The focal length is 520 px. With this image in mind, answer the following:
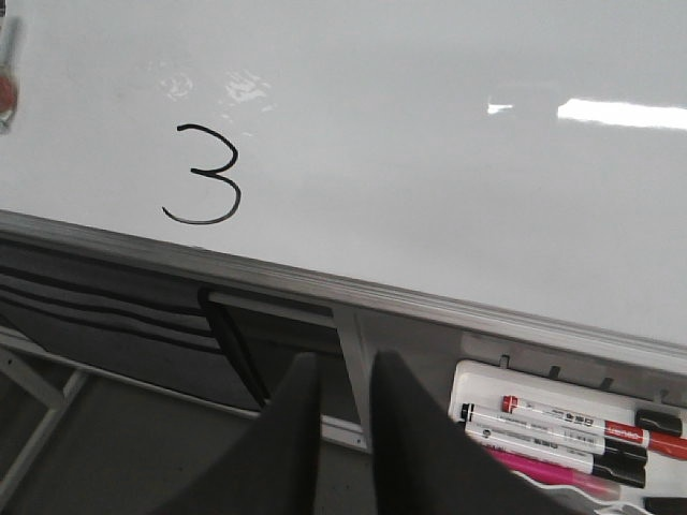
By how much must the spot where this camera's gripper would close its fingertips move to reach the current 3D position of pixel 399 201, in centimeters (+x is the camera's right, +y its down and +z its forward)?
(3.3, -6.1, 22.3)

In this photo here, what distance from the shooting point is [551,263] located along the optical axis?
320 millimetres

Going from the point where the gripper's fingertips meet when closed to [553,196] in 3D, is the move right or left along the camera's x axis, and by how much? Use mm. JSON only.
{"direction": "right", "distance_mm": 119}

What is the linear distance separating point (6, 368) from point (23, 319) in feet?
1.289

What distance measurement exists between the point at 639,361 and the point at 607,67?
0.171 metres

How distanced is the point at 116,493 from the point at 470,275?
1.140 m

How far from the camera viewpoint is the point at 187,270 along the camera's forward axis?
0.408 m

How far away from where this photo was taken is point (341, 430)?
2.392 feet

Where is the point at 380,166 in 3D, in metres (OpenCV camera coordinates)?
(0.021, -0.051, 0.338)

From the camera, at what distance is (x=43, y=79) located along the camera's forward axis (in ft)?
1.324

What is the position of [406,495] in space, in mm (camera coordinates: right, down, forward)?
(8, 34, 73)

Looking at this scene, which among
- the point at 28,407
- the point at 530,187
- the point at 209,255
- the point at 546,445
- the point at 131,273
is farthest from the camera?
the point at 28,407

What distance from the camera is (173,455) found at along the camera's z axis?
3.924 feet

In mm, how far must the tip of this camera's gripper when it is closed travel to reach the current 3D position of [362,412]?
541

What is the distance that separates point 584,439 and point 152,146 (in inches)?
16.07

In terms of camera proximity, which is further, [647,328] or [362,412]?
[362,412]

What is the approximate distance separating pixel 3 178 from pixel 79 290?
184 millimetres

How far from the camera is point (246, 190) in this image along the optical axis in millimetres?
374

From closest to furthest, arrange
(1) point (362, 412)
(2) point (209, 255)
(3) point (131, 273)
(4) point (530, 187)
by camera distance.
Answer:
(4) point (530, 187), (2) point (209, 255), (3) point (131, 273), (1) point (362, 412)

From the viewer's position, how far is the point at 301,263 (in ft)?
1.235

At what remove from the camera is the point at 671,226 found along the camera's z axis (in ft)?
0.964

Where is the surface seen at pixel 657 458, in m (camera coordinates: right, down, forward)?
(0.248, 0.170, 0.424)

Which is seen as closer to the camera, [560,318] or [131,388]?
[560,318]

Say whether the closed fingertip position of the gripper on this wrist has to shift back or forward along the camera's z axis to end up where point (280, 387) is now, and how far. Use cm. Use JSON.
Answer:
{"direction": "back", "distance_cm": 2.2}

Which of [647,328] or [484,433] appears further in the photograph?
[484,433]

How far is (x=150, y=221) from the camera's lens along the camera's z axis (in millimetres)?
408

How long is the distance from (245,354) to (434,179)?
1.257 ft
